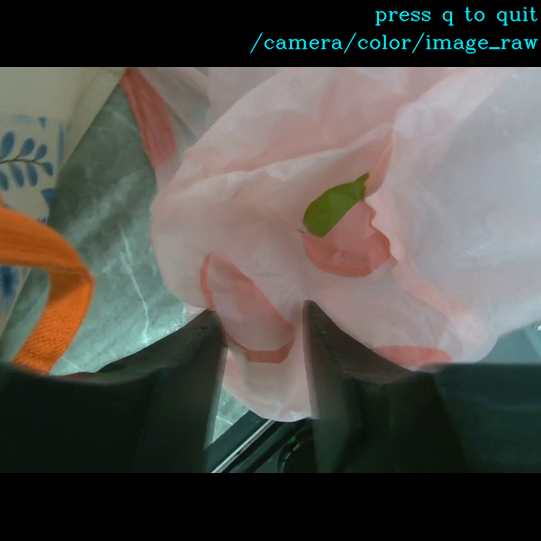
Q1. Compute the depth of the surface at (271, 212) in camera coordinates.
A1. ~0.164 m.

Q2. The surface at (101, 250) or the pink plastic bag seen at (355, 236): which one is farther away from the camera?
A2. The surface at (101, 250).

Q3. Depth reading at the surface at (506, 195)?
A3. ~0.205 m.

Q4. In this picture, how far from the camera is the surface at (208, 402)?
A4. ~0.104 m.

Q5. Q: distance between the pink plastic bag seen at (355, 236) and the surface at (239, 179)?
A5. ~0.067 m.

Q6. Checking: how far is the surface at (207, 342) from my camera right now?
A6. ~0.101 m.

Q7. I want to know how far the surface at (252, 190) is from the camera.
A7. ~0.159 m.

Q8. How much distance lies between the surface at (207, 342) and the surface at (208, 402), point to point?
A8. ~0.020 m.

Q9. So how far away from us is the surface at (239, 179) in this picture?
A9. ~0.157 m.

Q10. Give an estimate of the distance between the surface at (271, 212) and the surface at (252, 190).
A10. ~0.014 m.

